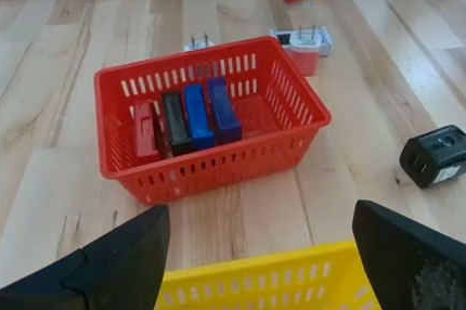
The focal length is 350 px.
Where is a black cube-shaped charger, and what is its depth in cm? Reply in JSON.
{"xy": [440, 156], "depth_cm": 24.2}
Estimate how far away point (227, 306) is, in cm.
19.2
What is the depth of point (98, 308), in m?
0.061
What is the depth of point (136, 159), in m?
0.271
